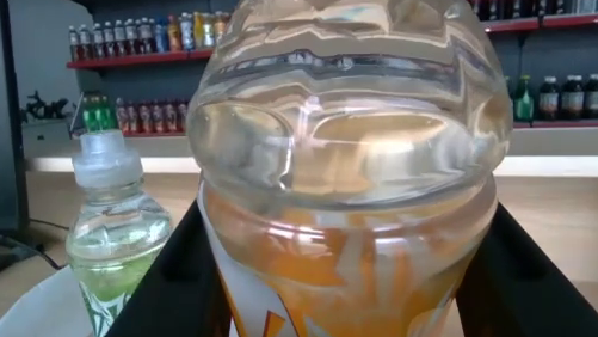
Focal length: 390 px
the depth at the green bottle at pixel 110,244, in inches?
9.7 in

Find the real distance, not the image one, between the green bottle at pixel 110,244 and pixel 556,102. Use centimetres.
180.7 cm

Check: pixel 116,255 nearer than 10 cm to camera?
no

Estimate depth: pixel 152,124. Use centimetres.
203.8 cm

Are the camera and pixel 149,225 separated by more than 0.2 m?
yes

